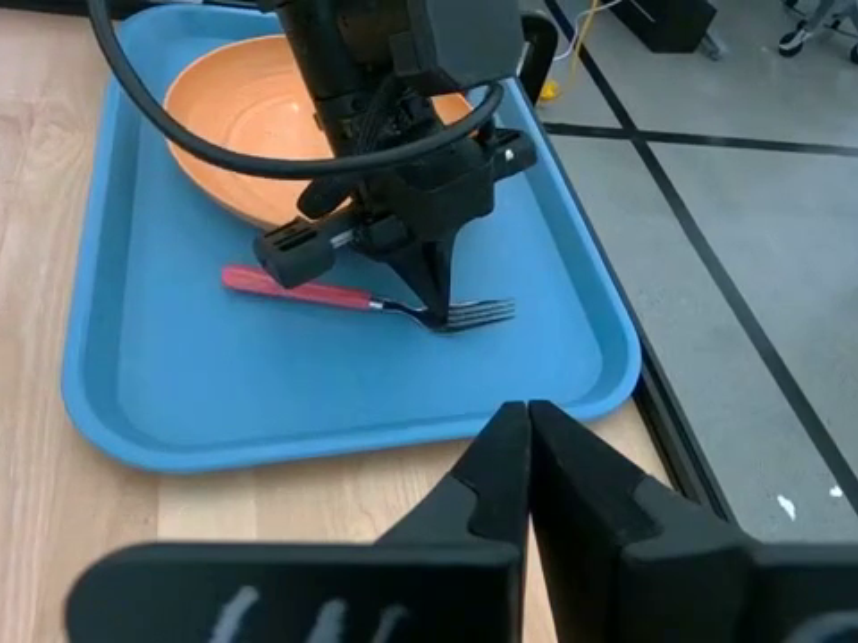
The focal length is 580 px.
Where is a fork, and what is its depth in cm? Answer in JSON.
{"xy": [471, 315], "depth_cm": 40.8}
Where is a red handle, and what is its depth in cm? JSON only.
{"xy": [247, 279], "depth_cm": 37.8}
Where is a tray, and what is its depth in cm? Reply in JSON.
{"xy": [224, 381], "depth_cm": 33.9}
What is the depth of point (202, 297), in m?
0.369
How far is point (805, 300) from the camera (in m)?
1.883
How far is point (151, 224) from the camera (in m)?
0.391
